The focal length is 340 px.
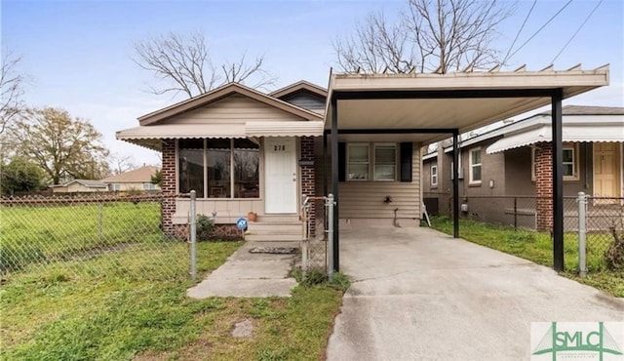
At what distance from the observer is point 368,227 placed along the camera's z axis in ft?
33.9

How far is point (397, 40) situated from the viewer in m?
19.8

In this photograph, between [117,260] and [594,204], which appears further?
[594,204]

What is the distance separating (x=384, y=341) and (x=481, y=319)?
1115mm

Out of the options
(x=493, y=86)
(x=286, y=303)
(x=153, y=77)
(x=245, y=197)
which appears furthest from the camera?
(x=153, y=77)

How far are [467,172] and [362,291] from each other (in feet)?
37.6

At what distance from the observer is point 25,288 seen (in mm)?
4363

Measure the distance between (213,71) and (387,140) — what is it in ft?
64.2

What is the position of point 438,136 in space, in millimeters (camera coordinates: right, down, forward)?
(3505, -1232, 9320)

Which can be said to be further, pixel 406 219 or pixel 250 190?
pixel 406 219

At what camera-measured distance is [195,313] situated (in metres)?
3.47

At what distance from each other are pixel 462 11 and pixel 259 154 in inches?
626

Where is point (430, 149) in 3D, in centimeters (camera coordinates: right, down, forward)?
(686, -178, 1945)

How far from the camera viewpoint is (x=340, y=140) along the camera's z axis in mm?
10102

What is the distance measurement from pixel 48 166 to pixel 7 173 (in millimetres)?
9827

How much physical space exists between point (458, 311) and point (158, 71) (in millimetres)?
26403

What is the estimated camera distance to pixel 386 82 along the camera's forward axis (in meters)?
4.52

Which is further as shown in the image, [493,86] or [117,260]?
[117,260]

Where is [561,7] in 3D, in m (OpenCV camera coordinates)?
(7.62, -5.29, 10.27)

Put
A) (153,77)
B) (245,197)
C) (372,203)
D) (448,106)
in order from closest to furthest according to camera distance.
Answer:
(448,106), (245,197), (372,203), (153,77)

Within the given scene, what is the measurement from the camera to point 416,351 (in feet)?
8.81

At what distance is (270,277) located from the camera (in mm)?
4762

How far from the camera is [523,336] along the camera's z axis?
2.92 m
